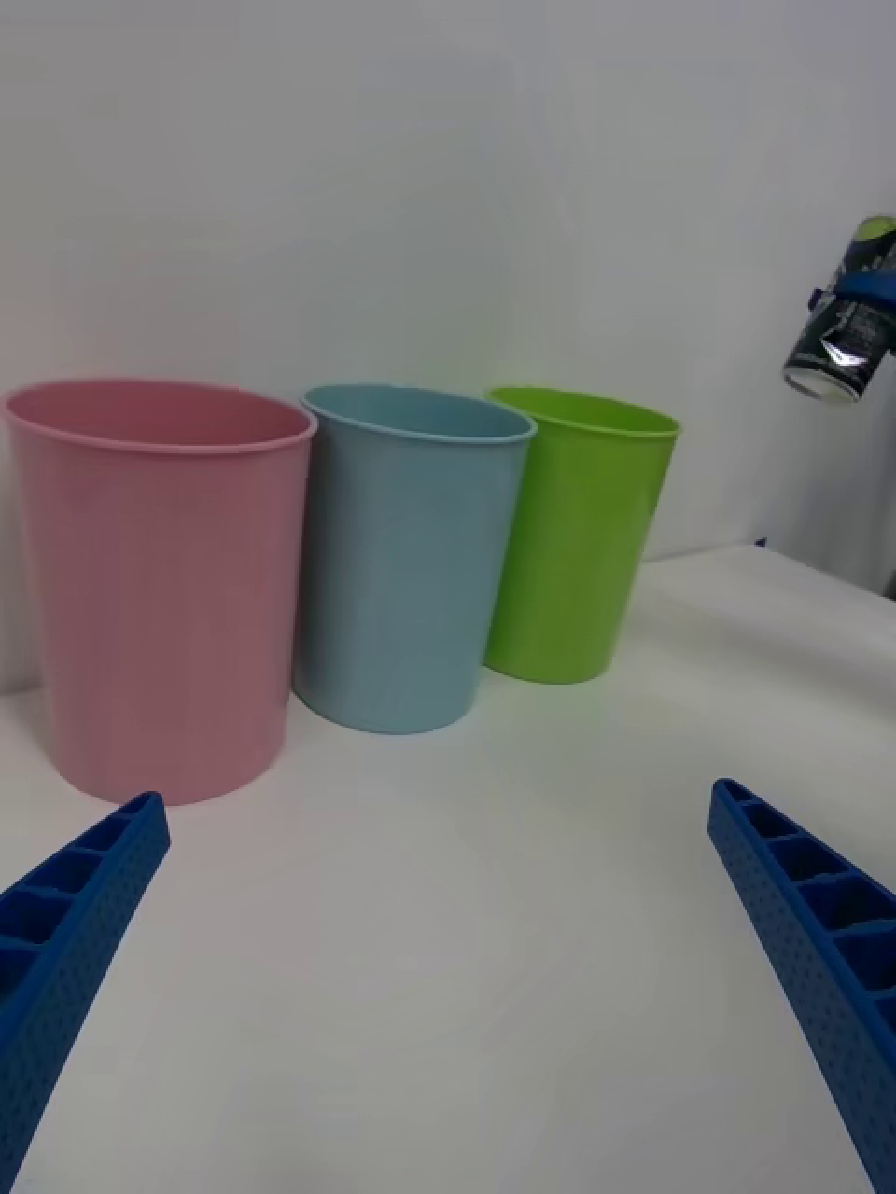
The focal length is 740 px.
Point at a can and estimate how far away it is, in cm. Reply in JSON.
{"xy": [839, 349], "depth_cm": 44.8}
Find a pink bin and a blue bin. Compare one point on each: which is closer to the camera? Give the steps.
Pink bin: pixel (163, 562), depth ≈ 37.9 cm
Blue bin: pixel (409, 525), depth ≈ 46.5 cm
Depths: 37.9 < 46.5
Answer: pink bin
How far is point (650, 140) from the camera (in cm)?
66.4
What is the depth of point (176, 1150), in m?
0.279
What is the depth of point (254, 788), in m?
0.466
